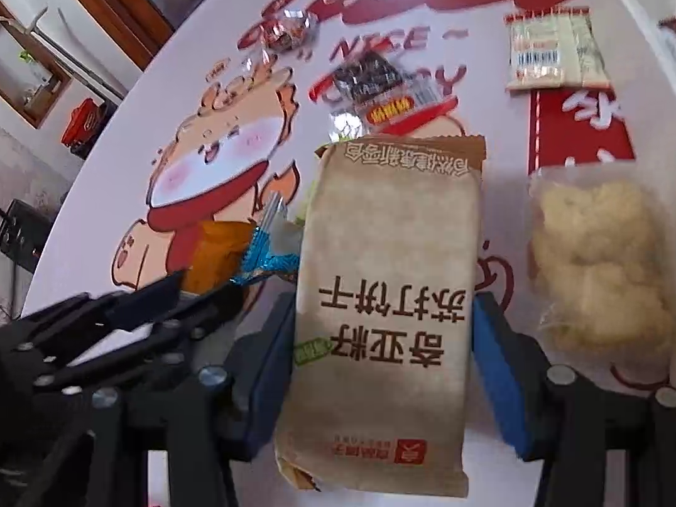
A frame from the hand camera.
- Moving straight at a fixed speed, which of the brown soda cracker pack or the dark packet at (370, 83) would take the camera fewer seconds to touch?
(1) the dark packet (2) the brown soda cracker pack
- 2
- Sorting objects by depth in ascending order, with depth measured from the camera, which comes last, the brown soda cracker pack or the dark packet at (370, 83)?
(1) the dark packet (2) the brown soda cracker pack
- 1
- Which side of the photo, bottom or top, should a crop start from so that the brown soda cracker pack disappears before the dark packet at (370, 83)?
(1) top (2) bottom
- 2
